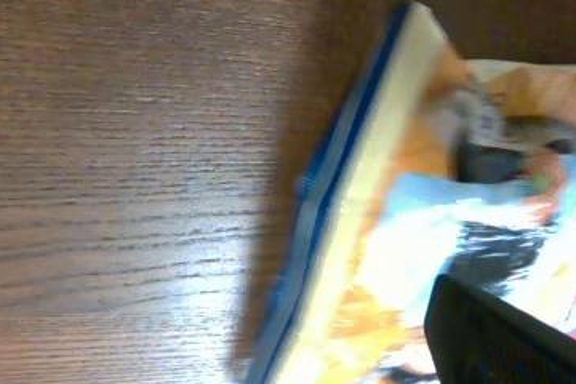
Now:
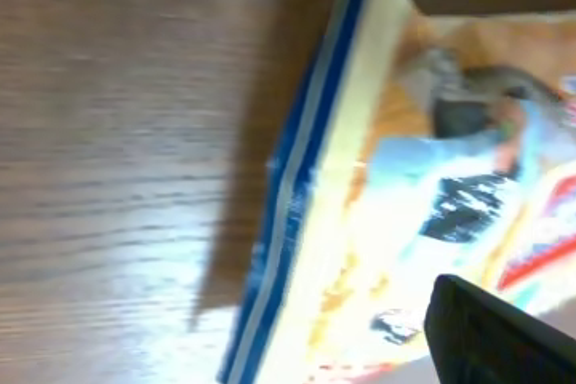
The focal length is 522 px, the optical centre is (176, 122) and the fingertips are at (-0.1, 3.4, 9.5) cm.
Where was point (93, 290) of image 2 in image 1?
[155, 321]
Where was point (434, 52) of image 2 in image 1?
[464, 93]
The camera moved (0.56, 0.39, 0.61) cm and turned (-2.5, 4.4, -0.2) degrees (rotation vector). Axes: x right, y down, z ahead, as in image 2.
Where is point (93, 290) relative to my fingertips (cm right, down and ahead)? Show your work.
Same point in image 1: (155, 321)
Lens distortion: small
Without the rotation = (155, 321) rotated by (2.5, -4.4, 0.2) degrees = (115, 296)
Disparity in x = 115 - 93 = 22 px
Pixels from centre = 115 - 176 = -61 px
Depth = (focal length · move right - pixels from centre · move ahead) / disparity = (522 · 0.56 - (-61) · 0.61) / 22 = (292.32 - (-37.21)) / 22 = 329.53 / 22 = 15.0 cm
Right of the camera = (x - centre x) · depth / focal length = (93 - 176) · 15.0 / 522 = -2.4 cm
Down from the camera = (y - centre y) · depth / focal length = (290 - 122) · 15.0 / 522 = 4.8 cm
Offset = (right, down, depth) - fingertips = (-2.4, 4.8, 15.0) - (-0.1, 3.4, 9.5) = (-2.3, 1.4, 5.5) cm
If I closed now, would that point be between the fingertips? no
